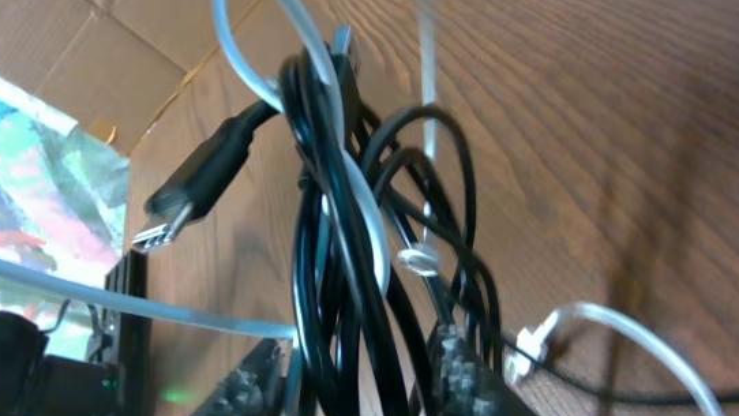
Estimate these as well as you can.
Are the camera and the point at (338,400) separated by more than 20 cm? No
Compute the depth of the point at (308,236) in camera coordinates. 11 cm
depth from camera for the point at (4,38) 68 cm
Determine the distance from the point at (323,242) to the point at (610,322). 17 cm
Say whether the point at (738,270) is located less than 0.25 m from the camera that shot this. Yes
